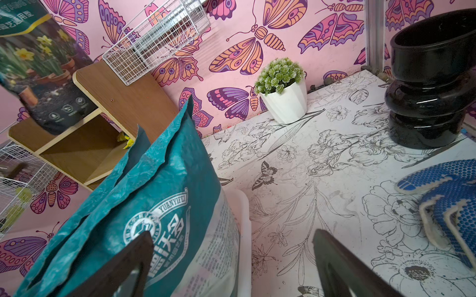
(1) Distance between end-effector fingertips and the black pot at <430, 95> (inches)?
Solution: 14.2
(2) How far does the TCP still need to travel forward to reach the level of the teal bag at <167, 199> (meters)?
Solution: 0.034
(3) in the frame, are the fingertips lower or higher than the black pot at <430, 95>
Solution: lower
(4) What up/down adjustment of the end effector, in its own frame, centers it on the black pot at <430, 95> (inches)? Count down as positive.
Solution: -1.5
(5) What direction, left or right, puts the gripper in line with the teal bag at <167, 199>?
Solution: left
